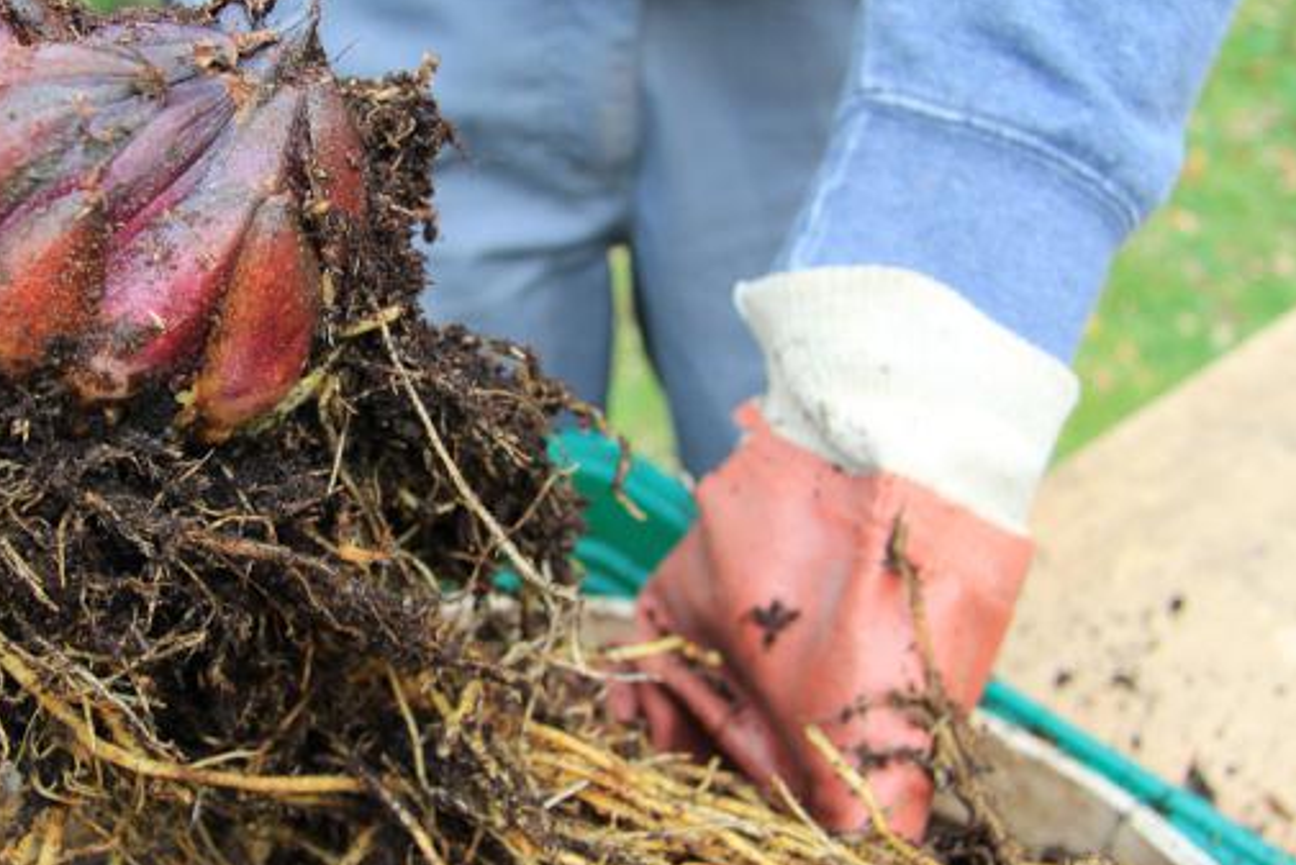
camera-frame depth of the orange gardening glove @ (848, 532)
It's 21.6 in away.

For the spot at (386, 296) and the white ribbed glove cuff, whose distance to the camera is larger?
The farther one is the white ribbed glove cuff.

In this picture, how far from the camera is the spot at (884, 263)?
That's 21.8 in.

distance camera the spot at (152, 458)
Maybe 16.4 in.

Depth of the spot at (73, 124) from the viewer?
Somewhere near 15.9 in.

